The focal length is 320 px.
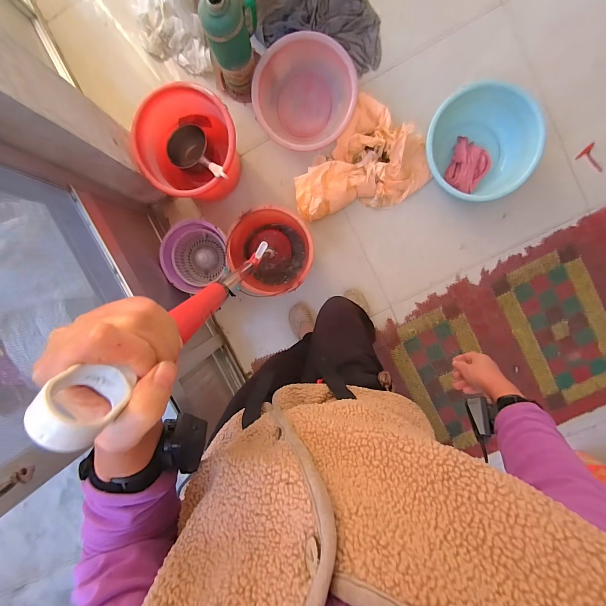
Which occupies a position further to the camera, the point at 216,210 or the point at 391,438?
the point at 216,210

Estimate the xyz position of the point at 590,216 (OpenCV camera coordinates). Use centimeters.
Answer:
(115.1, -34.2, 135.2)

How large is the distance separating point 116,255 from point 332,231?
80.9 cm

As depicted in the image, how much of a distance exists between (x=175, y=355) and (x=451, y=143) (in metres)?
1.433

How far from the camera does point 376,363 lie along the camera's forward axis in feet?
2.062

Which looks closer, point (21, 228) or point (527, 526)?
point (527, 526)

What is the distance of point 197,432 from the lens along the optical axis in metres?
0.289

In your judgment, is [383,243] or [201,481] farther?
[383,243]

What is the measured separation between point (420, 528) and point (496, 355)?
1389 millimetres

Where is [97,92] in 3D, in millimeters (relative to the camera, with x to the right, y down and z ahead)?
(-934, -951, 1443)

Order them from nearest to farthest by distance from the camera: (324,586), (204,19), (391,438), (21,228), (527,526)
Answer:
(324,586)
(527,526)
(391,438)
(204,19)
(21,228)

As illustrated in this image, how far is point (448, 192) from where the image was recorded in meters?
1.271

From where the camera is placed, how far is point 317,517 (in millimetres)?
188

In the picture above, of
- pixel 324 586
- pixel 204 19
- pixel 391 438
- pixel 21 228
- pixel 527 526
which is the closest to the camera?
pixel 324 586

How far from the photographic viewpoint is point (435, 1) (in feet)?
4.468

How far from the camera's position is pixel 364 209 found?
1.335 m

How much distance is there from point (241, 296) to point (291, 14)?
1097 millimetres

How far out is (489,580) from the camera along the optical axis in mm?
166

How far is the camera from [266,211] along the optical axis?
1.113m

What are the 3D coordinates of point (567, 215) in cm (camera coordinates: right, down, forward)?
(104.8, -34.4, 133.7)

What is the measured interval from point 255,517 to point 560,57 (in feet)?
8.473

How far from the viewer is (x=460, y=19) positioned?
53.31 inches

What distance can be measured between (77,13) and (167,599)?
2050mm
